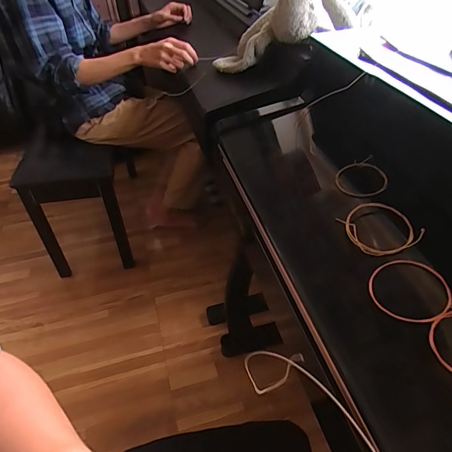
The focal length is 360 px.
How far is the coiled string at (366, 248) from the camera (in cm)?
42.6
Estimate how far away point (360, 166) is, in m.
0.494
